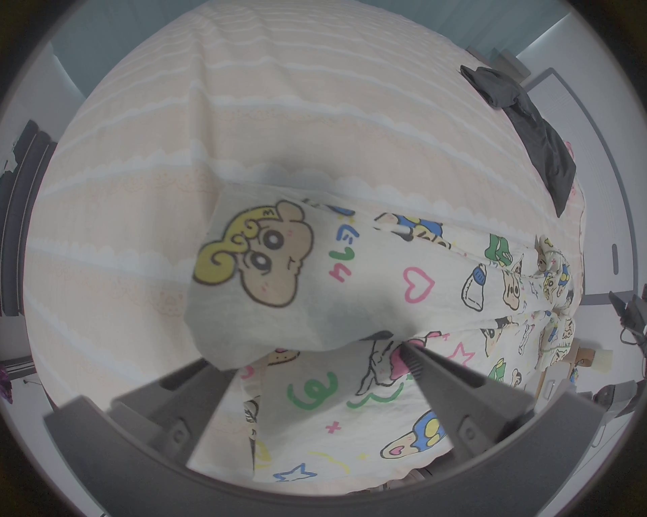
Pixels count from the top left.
Q: From where this photo was taken, how far away is pixel (299, 360) in millimeters? A rough figure will do. Just the number.
A: 76
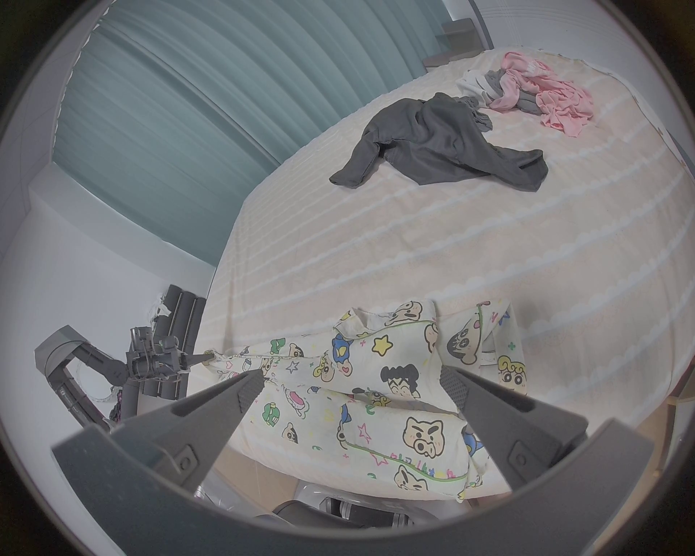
Q: From where this photo was taken, how far away is pixel (508, 322) in millimeters? A rough figure will do. Just the number.
A: 171
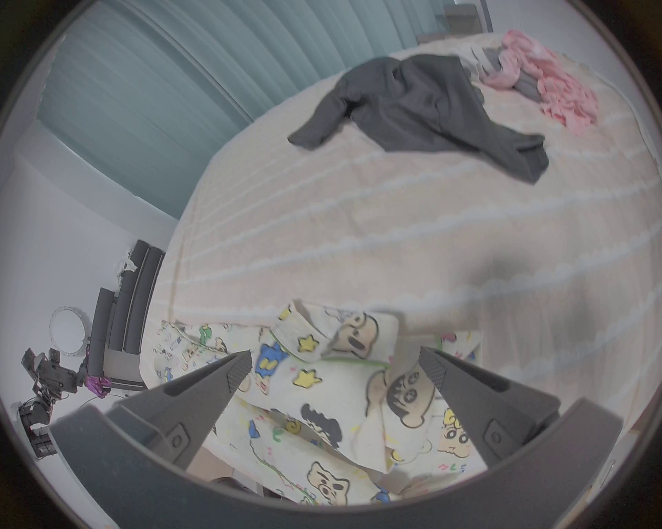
Q: From where this photo was taken, how far away is pixel (369, 363) in millimeters? A rough figure will do. Just the number.
A: 121
